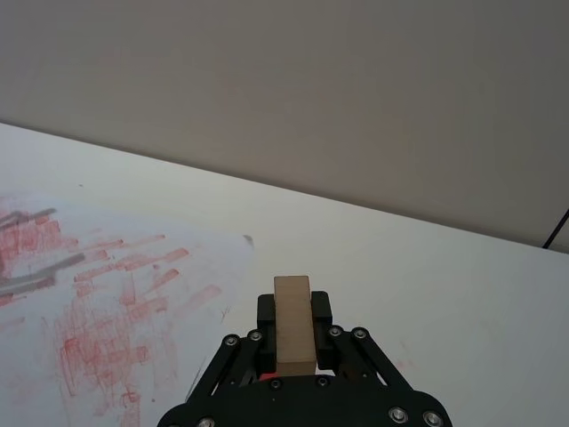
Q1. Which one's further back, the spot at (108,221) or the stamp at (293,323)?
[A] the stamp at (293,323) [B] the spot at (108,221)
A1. B

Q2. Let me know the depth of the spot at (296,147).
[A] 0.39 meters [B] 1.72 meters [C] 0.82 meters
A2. A

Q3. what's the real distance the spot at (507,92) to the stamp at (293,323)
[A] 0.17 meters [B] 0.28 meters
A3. B

